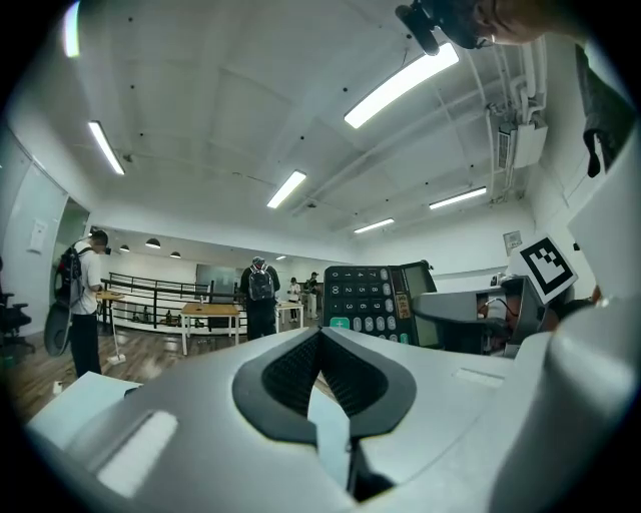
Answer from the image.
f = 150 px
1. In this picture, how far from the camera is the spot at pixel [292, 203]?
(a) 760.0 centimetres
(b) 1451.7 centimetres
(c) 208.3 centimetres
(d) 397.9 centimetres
(d)
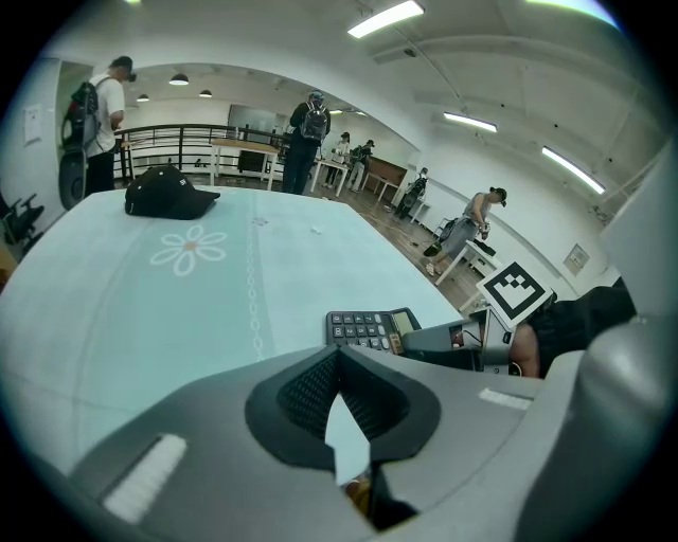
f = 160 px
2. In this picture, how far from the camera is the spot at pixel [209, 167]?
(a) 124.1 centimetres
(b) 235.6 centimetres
(b)
